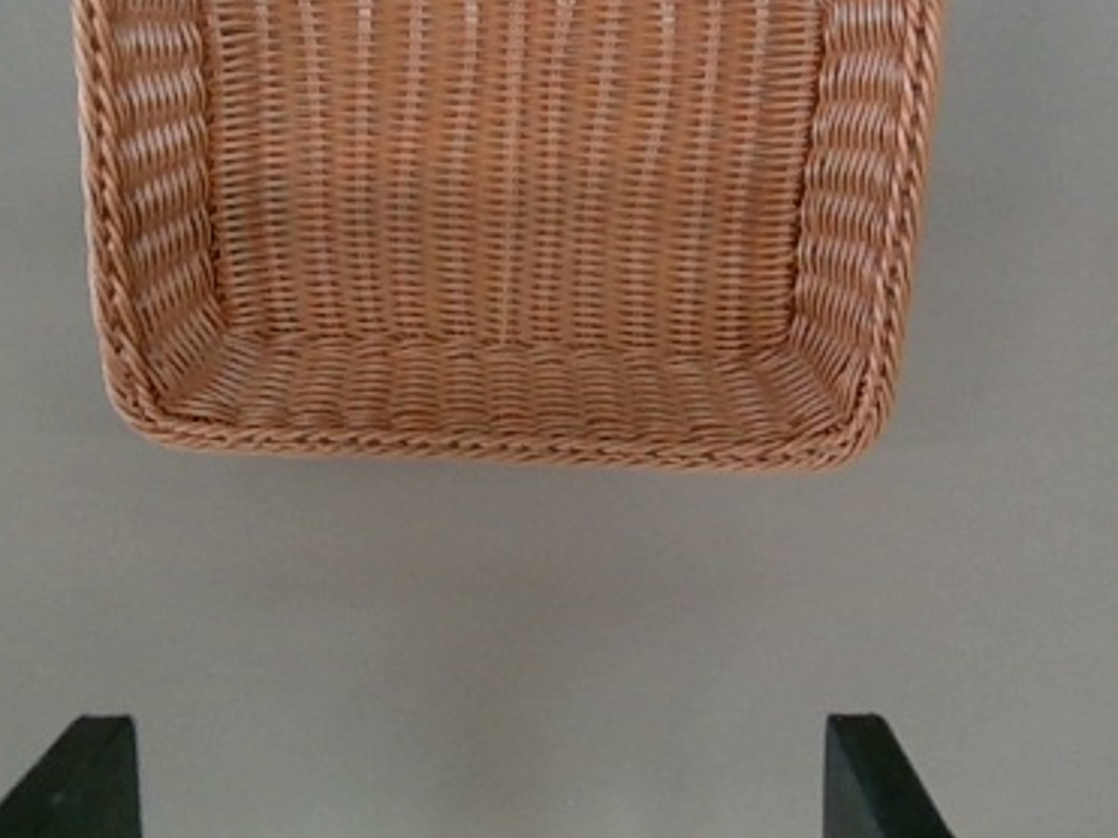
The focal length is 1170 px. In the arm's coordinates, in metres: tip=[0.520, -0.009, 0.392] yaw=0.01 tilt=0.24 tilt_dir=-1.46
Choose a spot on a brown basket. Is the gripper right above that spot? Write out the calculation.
Brown basket: pixel (477, 164)
Going straight down, the gripper lands at: (512, 161)
Offset right in the picture ≈ -0.016 m
Offset up in the picture ≈ -0.001 m
Picture right, in the arm's axes = (cos(yaw), sin(yaw)) = (cos(0.01), sin(0.01)) = (1.000, 0.010)
Picture up, in the arm's axes = (-sin(yaw), cos(yaw)) = (-0.010, 1.000)
Move = offset right · picture right + offset up · picture up = -0.016 · (1.000, 0.010) + (-0.001) · (-0.010, 1.000) = (-0.016, -0.001) m
Goal = tip + move = (0.520, -0.009) + (-0.016, -0.001) = (0.504, -0.010) m
Length of the move = √((-0.016)² + (-0.001)²) = 0.016 m
Lined up (within 0.02 m)? 0.016 < 0.02, so yes
